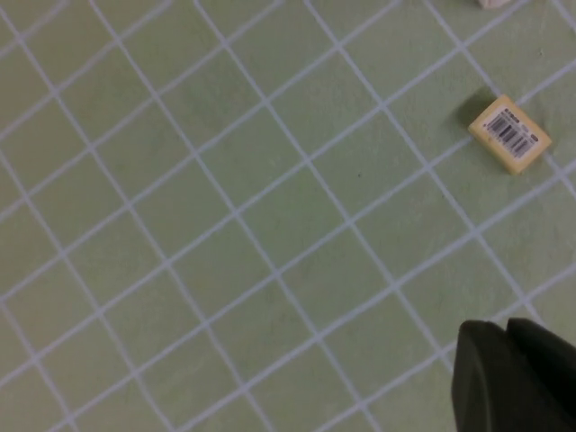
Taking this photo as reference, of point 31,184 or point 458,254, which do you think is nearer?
point 458,254

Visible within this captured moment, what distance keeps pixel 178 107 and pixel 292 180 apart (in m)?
0.08

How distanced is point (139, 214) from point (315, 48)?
0.478 ft

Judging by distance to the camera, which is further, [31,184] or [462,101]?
[31,184]

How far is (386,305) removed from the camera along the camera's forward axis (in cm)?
30.7

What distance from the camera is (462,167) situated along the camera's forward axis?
298mm

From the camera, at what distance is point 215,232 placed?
0.33 metres

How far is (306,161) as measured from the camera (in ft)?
1.04

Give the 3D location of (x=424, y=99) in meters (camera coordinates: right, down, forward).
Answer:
(0.077, -0.069, 0.302)

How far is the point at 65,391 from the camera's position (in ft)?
1.14

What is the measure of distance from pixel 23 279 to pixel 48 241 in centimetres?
3.0

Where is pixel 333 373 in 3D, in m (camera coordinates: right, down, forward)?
(0.028, 0.086, 0.313)

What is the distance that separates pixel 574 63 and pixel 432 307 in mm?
149

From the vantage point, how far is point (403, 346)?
30.5 centimetres

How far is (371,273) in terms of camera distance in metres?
0.31

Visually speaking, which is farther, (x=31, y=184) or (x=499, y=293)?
(x=31, y=184)

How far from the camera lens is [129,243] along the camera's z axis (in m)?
0.34

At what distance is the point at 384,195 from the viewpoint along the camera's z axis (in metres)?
0.31

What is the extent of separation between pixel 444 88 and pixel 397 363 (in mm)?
155

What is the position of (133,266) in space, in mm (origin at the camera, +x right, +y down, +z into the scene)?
(-93, 27, 337)

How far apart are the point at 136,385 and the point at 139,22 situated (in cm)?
22.3
